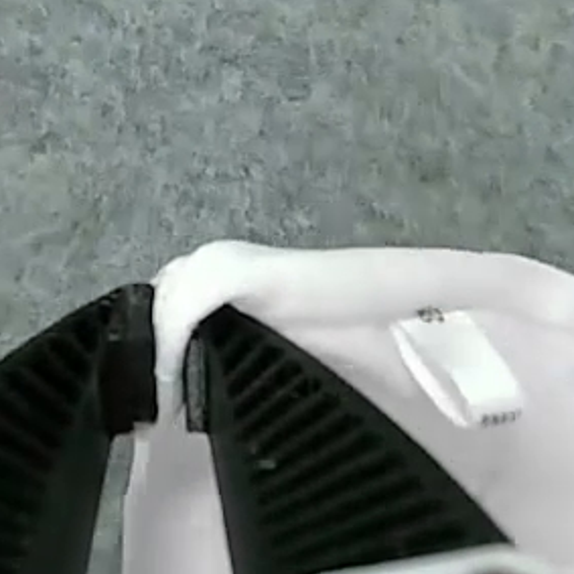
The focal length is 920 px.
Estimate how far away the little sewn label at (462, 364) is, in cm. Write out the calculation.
True span ≈ 1.3 cm
Endpoints: (425, 392), (490, 344)
Span in the image = √((490 - 425)² + (392 - 344)²) = 81 px
Depth = focal length × true span / span in the image = 920 × 1.3 / 81 = 14.8 cm
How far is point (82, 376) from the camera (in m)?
0.11
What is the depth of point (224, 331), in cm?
12.8
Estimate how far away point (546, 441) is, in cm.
15.6
